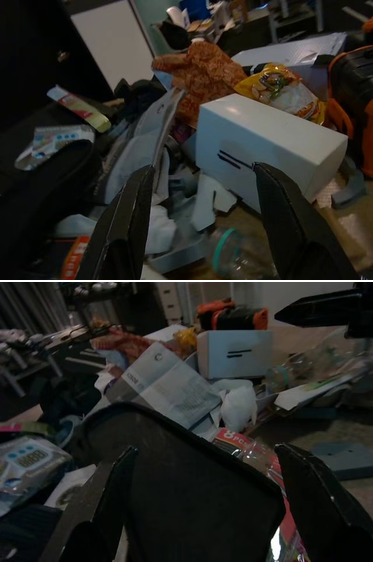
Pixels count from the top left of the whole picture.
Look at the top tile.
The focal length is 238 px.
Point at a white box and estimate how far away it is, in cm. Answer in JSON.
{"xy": [262, 146], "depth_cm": 15.3}
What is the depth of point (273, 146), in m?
0.15
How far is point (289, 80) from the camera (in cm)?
23.7
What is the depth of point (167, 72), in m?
0.33
